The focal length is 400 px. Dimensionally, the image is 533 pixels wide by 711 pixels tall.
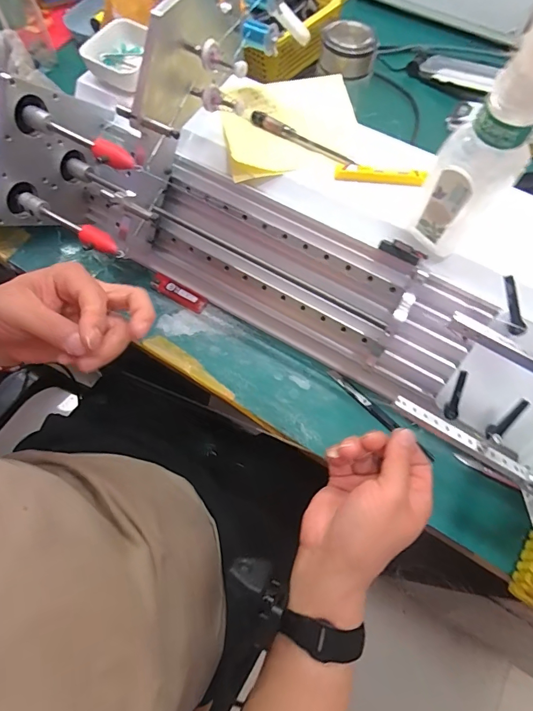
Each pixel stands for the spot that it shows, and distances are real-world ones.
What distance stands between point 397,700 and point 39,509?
0.938 meters

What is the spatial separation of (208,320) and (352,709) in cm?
92.4

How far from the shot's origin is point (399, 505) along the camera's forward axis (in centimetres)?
29.5

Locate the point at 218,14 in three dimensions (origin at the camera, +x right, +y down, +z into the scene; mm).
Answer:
(-48, -345, 405)

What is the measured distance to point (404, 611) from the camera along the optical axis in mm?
963

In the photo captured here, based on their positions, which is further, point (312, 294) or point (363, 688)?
point (363, 688)

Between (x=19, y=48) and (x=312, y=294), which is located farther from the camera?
(x=19, y=48)

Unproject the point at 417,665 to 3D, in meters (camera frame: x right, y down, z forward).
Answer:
(0.331, 0.679, 0.877)

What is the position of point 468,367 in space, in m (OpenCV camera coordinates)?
(0.202, 0.012, 0.400)

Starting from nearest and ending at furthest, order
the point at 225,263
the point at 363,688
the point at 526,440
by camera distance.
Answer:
the point at 526,440, the point at 225,263, the point at 363,688

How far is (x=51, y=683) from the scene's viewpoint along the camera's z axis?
0.673ft

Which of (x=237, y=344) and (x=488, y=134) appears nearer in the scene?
(x=488, y=134)

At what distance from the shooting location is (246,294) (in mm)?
479

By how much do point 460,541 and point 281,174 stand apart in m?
0.429

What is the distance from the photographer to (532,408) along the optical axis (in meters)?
0.390

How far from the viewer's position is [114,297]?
0.340m

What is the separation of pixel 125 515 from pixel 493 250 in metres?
0.437

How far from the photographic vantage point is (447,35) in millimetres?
792

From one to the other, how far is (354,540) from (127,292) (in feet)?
0.872

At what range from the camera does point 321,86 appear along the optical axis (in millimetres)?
468

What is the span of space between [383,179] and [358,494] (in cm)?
32.2

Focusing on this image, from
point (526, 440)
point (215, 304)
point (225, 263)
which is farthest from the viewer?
point (215, 304)

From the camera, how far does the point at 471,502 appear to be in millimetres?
423
